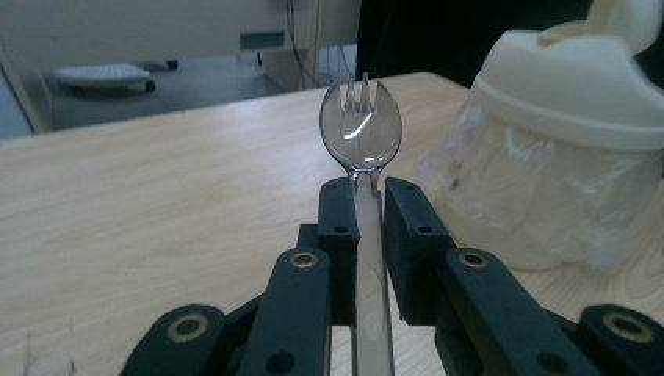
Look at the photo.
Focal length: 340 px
Operator: I want the one farther from the camera, point <238, 75> or point <143, 243>. Tell me briefly.
Robot: Point <238, 75>, I'd say.
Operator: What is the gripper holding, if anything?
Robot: It is holding a spork with a pale handle and a see-through head.
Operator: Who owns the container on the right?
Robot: The photo can't tell us who owns it.
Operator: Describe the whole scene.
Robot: A dark gripper holds a spork upright over a light wood-grain surface. A pale, translucent container with a cream lid stands on the right. In the background are a pale panel, some hanging cables and part of a wheeled base on the floor.
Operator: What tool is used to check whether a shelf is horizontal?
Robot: A spirit level.
Operator: Tell me how far into the scene point <572, 248> sits, measured from the camera. Tell me briefly.
Robot: That's 263 mm.
Operator: Which is more close to camera, the spork seen at <362, 130> or point <14, 253>? Tell me briefly.
Robot: Pretty sure it's the spork seen at <362, 130>.
Operator: Quick one: depth of point <345, 354>? Tell me briefly.
Robot: Roughly 213 mm from the viewpoint.
